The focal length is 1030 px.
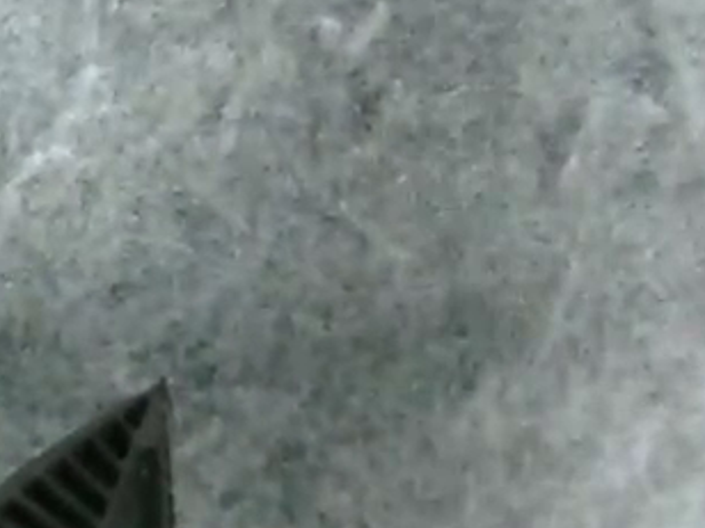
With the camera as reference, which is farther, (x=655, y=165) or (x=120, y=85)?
(x=655, y=165)

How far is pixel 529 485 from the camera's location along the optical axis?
0.15 metres

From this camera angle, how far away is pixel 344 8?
5.93 inches

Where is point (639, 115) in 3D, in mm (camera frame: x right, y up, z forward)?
(43, 22, 162)

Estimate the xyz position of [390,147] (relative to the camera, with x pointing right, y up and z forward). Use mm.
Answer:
(5, 17, 151)

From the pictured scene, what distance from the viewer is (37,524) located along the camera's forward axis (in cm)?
10.1

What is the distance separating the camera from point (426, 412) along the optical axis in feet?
0.49

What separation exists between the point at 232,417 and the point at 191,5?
0.06 m

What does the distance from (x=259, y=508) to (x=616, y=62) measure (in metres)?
0.09

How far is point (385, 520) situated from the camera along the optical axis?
0.482ft

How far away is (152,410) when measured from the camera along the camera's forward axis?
0.12 meters

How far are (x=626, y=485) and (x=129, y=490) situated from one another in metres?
0.08

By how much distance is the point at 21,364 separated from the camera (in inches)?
5.31

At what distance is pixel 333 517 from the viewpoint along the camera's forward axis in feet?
0.48

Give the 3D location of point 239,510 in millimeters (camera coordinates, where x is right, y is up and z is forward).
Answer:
(-16, -34, 142)

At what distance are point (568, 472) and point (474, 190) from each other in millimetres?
43

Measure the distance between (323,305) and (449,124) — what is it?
0.107 ft

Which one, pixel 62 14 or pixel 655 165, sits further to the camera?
pixel 655 165

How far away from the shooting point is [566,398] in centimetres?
15.5
